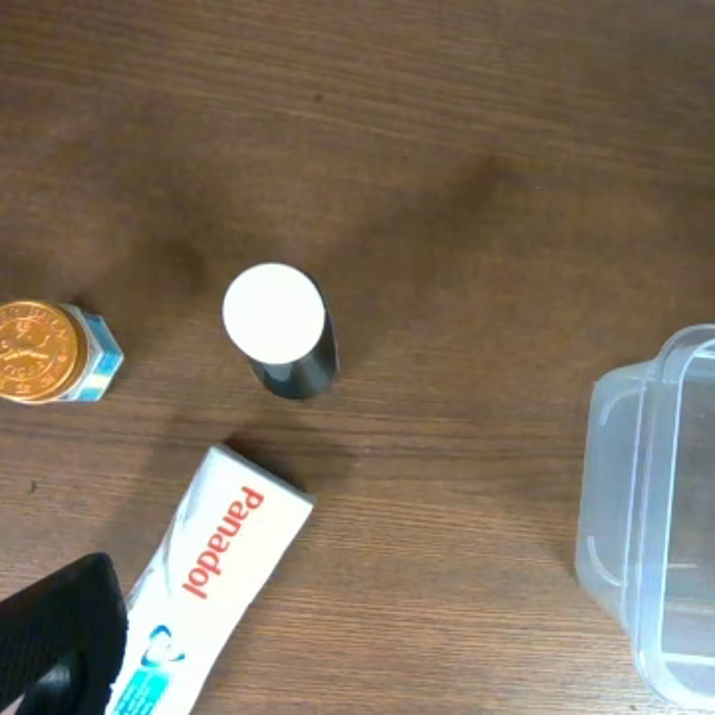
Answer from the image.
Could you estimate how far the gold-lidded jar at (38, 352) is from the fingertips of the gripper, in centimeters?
21.4 cm.

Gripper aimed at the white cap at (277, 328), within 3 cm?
No.

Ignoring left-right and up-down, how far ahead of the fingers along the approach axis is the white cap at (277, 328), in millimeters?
110 mm.

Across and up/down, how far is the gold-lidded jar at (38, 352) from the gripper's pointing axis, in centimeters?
Left: 15.2 cm / down: 3.2 cm.

